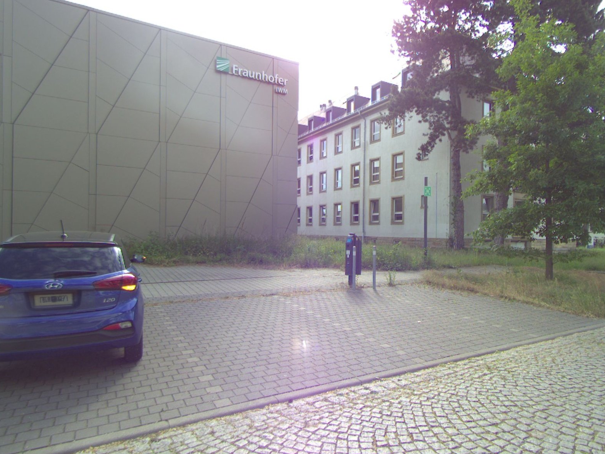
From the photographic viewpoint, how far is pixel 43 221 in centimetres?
1531

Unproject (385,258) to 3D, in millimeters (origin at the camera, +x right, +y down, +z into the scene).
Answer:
(3233, 1164, 14618)

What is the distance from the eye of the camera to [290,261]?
1433 cm

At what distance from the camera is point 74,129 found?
621 inches

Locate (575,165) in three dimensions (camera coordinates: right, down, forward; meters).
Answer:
(7.36, -1.60, 9.99)

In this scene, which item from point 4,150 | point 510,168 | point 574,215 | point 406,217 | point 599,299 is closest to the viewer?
point 599,299

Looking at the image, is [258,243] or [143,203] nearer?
[258,243]

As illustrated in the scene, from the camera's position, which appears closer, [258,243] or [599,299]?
[599,299]

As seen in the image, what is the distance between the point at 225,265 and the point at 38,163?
8.66 meters

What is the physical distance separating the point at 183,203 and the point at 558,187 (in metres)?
14.6

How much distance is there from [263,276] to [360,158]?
1015 inches

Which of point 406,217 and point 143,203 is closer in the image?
point 143,203

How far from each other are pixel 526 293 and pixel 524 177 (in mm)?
3194

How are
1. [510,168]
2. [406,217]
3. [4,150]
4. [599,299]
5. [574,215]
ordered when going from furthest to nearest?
[406,217] > [4,150] > [510,168] > [574,215] > [599,299]

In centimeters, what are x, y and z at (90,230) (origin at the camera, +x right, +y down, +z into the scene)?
(-872, 12, 1604)

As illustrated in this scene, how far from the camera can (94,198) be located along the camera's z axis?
16.1m

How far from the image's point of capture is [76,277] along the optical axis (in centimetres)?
403

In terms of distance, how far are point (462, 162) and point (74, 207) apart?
77.7ft

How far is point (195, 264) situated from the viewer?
13196 millimetres

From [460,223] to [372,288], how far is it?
14.7 m

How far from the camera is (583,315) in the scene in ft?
23.5

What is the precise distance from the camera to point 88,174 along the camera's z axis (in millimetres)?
16037

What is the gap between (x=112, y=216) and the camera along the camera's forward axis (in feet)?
54.1
